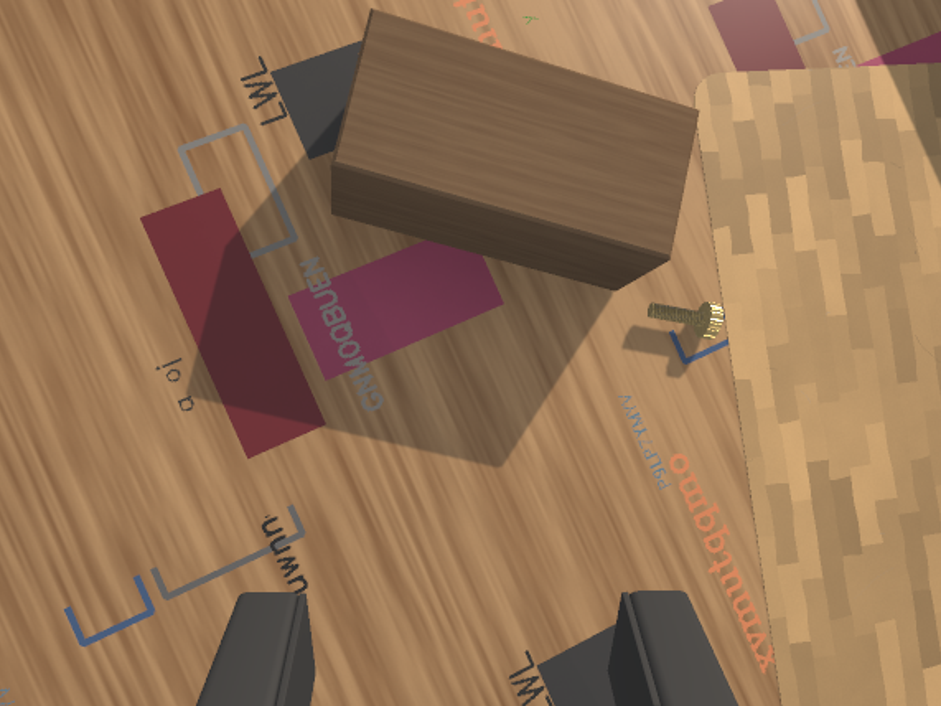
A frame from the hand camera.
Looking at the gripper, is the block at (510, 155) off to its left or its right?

right

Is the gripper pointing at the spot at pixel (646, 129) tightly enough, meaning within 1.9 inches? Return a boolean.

false

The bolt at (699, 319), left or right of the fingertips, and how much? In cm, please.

right by 9.7 centimetres

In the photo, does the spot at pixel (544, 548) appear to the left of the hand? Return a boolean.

false

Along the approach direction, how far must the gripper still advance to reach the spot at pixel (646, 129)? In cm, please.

18.4 centimetres

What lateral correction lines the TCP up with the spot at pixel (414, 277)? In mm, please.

left by 13 millimetres

